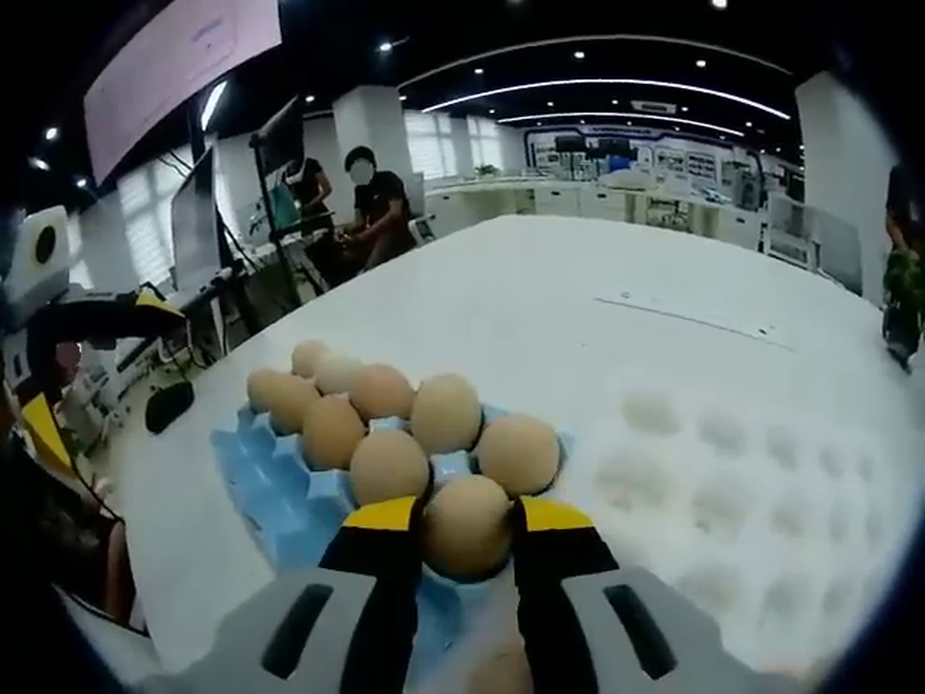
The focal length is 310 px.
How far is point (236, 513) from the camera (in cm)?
15.6
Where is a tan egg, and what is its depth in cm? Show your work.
Location: (444, 411)
Edge pixels: (411, 414), (480, 414)
Span in the image = 480 - 411 = 69 px
Actual span ≈ 3.9 cm
Distance = focal length * actual span / span in the image = 310 * 3.9 / 69 = 17.5 cm
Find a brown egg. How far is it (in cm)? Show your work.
Location: (518, 447)
Edge pixels: (477, 455), (560, 455)
Span in the image = 560 - 477 = 83 px
Actual span ≈ 4.0 cm
Distance = focal length * actual span / span in the image = 310 * 4.0 / 83 = 14.9 cm
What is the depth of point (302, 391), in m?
0.18
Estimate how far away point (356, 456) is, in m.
0.14
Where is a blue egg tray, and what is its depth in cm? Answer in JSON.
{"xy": [294, 506], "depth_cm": 13.2}
